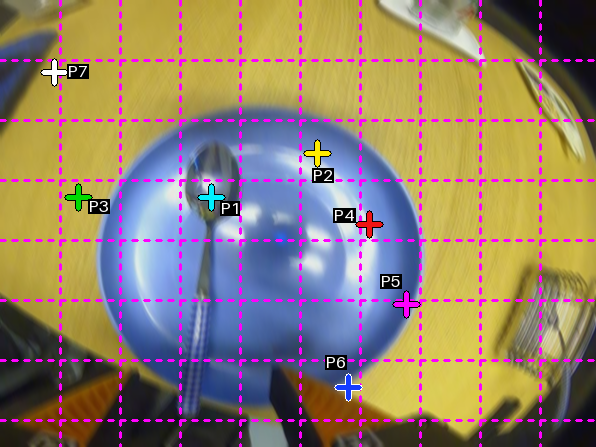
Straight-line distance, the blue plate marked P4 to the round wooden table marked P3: 22.1 cm.
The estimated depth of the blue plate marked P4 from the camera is 19.1 cm.
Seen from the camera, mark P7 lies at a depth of 18.5 cm.
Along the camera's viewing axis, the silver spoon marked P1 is 17.1 cm out.
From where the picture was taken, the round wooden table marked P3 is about 18.2 cm away.
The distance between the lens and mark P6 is 19.7 cm.
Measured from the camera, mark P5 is 17.2 cm away.
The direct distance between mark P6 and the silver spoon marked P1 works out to 19.5 cm.
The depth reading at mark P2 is 18.8 cm.
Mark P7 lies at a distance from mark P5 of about 40.0 cm.
